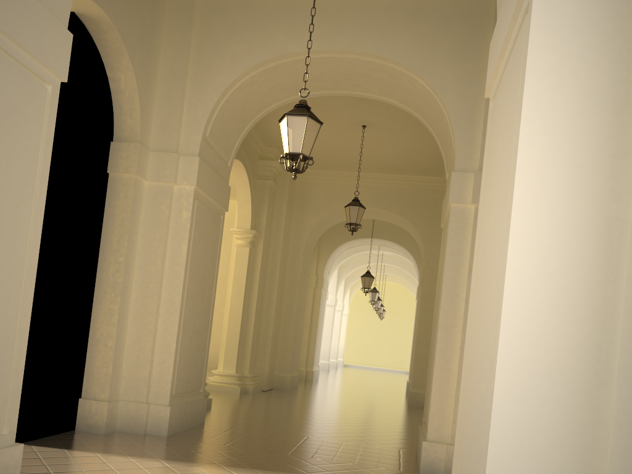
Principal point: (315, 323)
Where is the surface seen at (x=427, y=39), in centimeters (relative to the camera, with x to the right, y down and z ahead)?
(151, -385, 733)

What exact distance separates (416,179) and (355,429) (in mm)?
8497

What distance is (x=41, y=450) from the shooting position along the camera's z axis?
6078 millimetres

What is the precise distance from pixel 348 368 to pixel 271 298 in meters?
19.8

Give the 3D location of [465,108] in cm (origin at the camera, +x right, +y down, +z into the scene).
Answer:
(199, -286, 722)

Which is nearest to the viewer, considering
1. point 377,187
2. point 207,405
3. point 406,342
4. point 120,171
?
point 120,171

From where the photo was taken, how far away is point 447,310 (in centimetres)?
712

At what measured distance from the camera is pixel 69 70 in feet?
21.2

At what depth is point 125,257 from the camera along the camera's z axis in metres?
7.43

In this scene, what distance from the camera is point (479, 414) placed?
3.02m

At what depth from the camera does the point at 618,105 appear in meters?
2.65

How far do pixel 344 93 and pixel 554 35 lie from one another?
657cm

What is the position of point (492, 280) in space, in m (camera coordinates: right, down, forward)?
(1.01, -0.24, 3.09)

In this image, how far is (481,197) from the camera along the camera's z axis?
4012 mm

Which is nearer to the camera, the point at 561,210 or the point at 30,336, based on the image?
the point at 561,210

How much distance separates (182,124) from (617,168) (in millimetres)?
6547

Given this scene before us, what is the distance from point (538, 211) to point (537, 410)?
980 millimetres

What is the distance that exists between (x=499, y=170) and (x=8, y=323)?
386cm

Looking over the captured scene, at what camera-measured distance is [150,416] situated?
763 centimetres

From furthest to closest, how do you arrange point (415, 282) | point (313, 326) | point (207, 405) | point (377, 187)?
point (415, 282)
point (313, 326)
point (377, 187)
point (207, 405)

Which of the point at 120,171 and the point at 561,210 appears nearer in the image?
the point at 561,210

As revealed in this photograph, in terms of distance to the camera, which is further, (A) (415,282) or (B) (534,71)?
(A) (415,282)

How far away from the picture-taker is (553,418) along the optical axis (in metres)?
2.62
